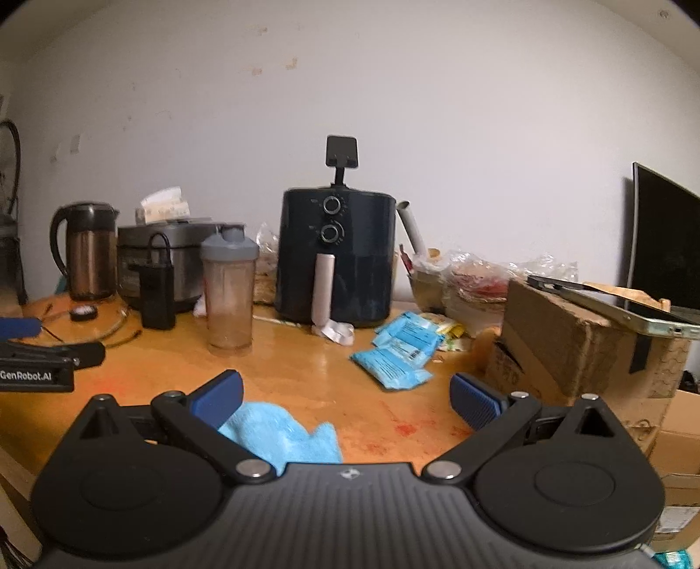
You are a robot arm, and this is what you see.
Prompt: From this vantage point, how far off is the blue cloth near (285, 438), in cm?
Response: roughly 26.3 cm

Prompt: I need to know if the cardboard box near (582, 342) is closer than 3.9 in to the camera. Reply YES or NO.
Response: NO

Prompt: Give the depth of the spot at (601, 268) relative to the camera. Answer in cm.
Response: roughly 102.9 cm

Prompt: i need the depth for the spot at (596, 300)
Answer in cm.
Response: roughly 21.2 cm

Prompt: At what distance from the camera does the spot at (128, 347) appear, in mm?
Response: roughly 470 mm

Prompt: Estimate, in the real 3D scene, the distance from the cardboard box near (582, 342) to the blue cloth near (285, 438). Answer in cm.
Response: roughly 25.5 cm

